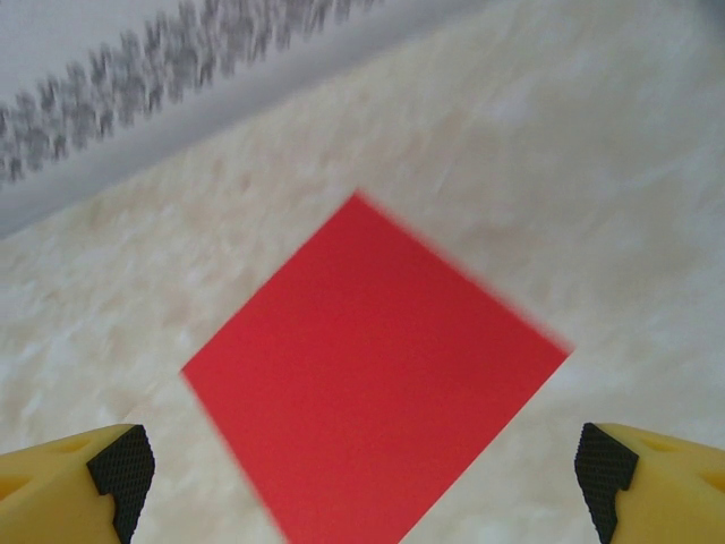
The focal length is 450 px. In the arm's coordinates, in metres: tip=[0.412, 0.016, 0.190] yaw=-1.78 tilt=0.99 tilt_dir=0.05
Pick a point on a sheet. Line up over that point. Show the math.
Sheet: at (374, 373)
Going straight down, the gripper lands at: (480, 487)
Gap right in the picture ≈ -0.058 m
Gap up in the picture ≈ 0.068 m
Picture right, in the arm's axes = (cos(yaw), sin(yaw)) = (cos(-1.78), sin(-1.78)) = (-0.208, -0.978)
Picture up, in the arm's axes = (-sin(yaw), cos(yaw)) = (0.978, -0.208)
Move = gap right × picture right + gap up × picture up = -0.058 × (-0.208, -0.978) + 0.068 × (0.978, -0.208) = (0.079, 0.043) m
New position = tip + move = (0.412, 0.016) + (0.079, 0.043) = (0.491, 0.059) m
Distance to move = √(0.079² + 0.043²) = 0.090 m
Lined up before the move (within 0.02 m)? 0.090 ≥ 0.02, so no
